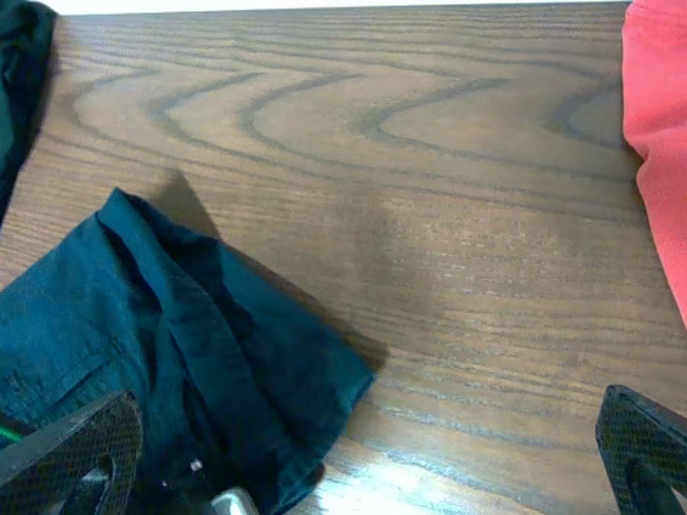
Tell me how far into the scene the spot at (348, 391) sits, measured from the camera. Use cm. 29.9
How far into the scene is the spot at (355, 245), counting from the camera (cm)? 33.2
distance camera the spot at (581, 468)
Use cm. 25.7
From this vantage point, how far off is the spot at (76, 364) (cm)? 33.1
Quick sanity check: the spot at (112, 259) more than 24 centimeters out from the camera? Yes.
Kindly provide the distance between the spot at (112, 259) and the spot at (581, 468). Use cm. 33.5
